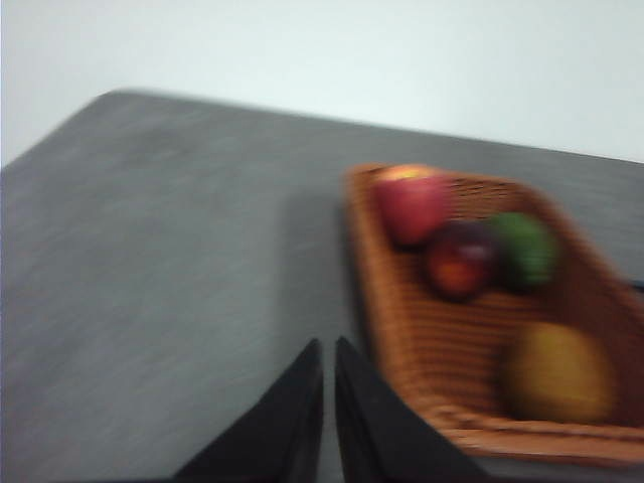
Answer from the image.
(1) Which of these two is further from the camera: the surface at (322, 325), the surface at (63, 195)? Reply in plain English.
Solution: The more distant is the surface at (63, 195).
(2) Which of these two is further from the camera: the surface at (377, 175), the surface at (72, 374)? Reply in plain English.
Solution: The more distant is the surface at (377, 175).
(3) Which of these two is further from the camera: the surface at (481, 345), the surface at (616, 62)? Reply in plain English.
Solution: The more distant is the surface at (616, 62).
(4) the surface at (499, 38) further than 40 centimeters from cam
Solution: yes
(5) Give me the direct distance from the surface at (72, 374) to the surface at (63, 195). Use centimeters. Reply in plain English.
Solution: Roughly 22.0 centimeters in a straight line.
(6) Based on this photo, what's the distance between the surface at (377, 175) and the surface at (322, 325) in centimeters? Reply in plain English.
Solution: Close to 16.8 centimeters.
